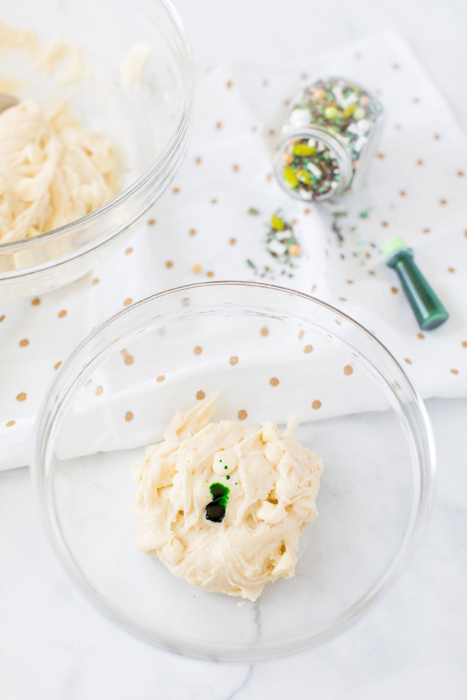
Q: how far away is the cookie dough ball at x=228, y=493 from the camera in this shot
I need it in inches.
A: 18.9 inches
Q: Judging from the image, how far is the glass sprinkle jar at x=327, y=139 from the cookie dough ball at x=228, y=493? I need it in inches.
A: 8.8 inches
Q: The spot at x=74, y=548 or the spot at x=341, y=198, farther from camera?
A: the spot at x=341, y=198
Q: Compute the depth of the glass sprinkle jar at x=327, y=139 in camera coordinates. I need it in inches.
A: 22.0 inches
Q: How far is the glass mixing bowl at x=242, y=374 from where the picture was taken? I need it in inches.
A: 20.9 inches
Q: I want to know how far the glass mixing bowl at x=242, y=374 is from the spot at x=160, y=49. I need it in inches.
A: 8.4 inches
